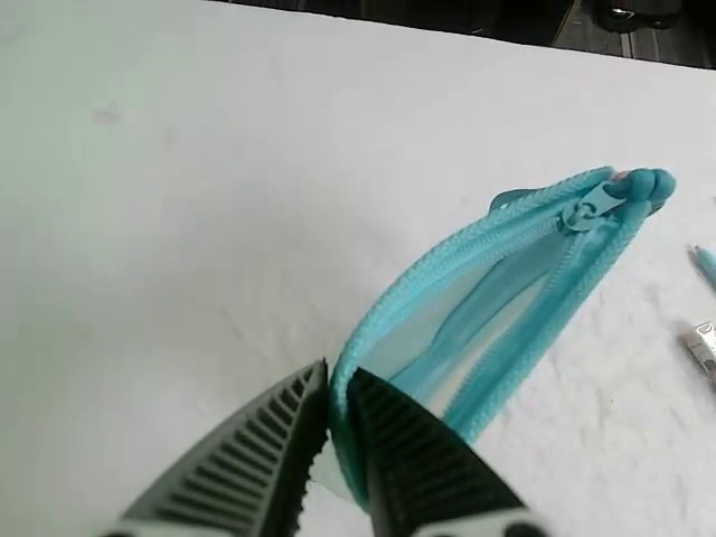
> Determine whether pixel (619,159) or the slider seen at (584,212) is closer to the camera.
the slider seen at (584,212)
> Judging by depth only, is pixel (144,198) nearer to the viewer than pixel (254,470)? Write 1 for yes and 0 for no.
0
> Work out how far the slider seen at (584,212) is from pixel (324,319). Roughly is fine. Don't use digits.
twenty-one centimetres
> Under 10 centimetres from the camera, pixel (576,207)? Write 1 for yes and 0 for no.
0
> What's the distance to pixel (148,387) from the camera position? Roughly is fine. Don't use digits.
thirty-three centimetres
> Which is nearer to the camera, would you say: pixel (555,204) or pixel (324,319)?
pixel (555,204)
